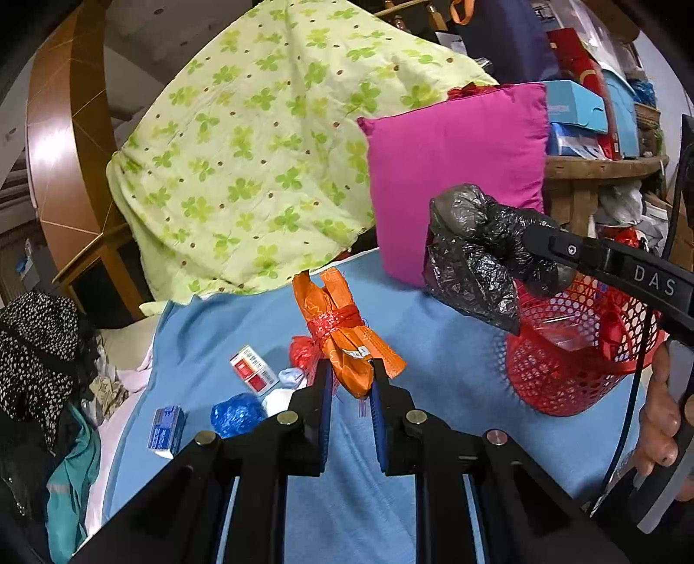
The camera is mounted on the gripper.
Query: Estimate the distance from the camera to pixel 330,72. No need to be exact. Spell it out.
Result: Fifty-nine centimetres.
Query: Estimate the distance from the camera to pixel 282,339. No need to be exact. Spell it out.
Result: Fifty-four centimetres.
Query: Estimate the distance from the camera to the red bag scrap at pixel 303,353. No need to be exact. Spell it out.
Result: Forty centimetres.
